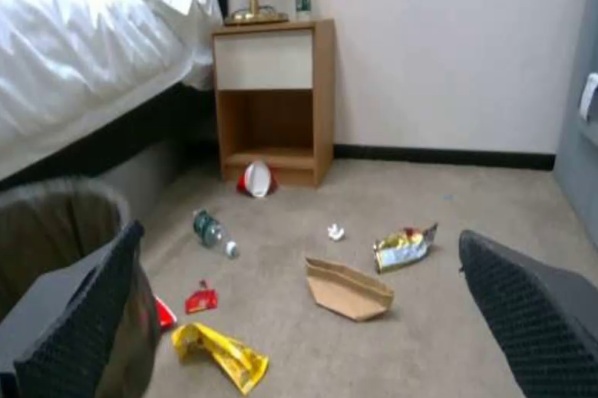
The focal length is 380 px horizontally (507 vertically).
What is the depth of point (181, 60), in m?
1.140
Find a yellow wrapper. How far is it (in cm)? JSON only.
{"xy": [246, 366], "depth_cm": 66.2}
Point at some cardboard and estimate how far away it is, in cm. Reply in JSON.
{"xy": [350, 293], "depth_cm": 80.9}
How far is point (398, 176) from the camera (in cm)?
138.3
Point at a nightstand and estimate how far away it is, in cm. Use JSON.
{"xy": [273, 69], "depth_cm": 123.3}
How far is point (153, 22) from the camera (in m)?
1.039
